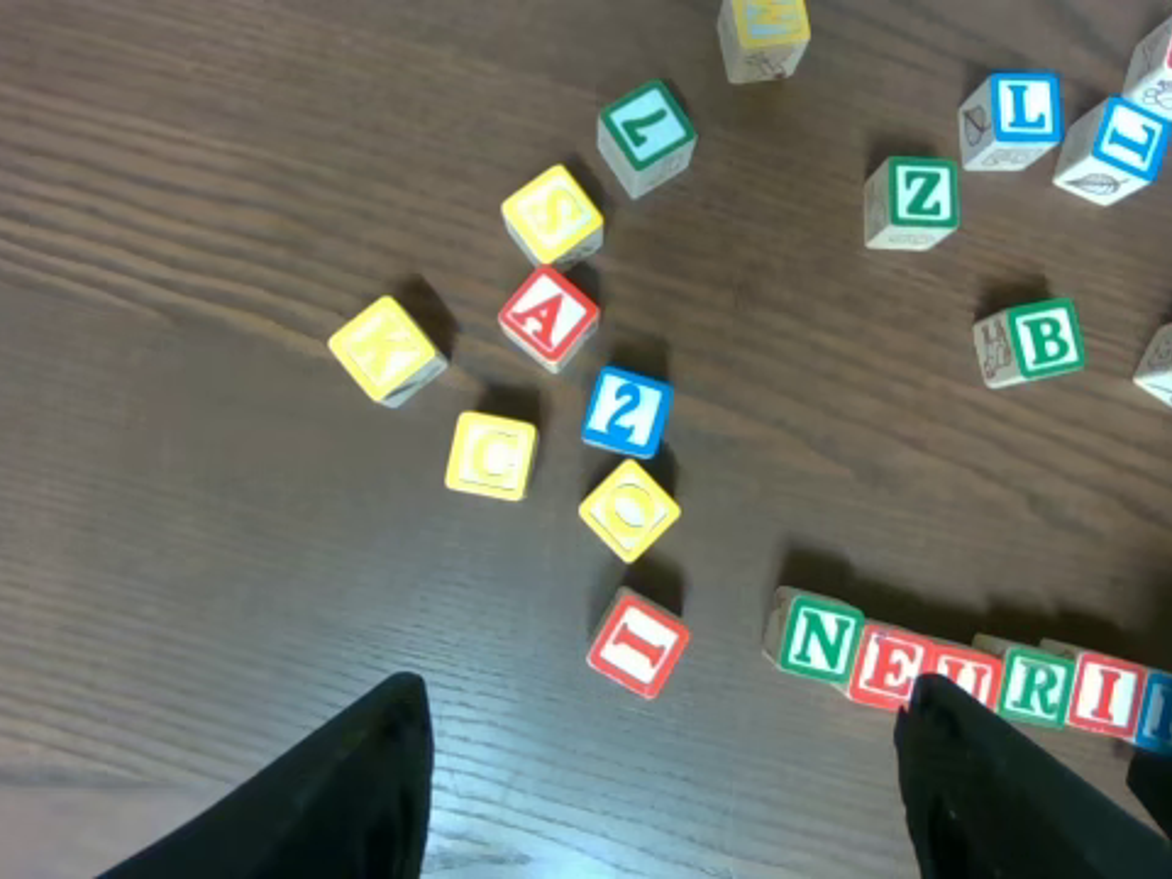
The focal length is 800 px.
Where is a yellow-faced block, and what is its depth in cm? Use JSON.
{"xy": [631, 511], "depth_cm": 30.8}
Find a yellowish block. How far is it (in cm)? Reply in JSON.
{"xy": [553, 218], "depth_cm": 31.1}
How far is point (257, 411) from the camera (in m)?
0.33
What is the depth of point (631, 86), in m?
0.35
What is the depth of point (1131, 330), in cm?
36.2
